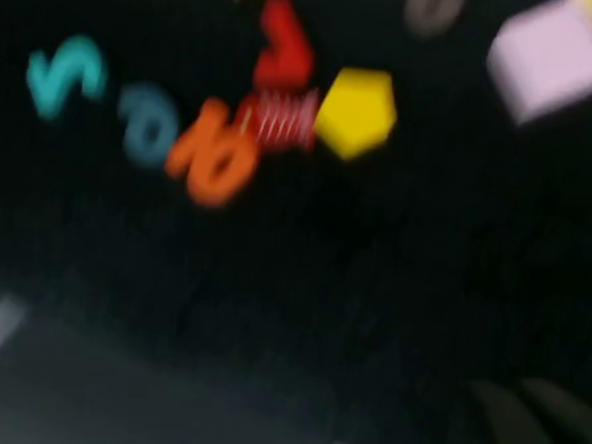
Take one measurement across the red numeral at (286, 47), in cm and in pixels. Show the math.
Actual size ≈ 4.3 cm
Edges: (280, 93), (292, 5)
Apparent size = √((292 − 280)² + (93 − 5)²) = 89 px
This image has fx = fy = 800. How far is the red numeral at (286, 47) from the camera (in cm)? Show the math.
Depth = focal length × actual size / apparent size = 800 × 4.3 / 89 = 38.7 cm
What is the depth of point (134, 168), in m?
0.407
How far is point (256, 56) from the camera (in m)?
0.390
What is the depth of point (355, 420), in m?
0.372
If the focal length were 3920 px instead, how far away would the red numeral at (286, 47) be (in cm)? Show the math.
Depth = focal length × actual size / apparent size = 3920 × 4.3 / 89 = 189.4 cm
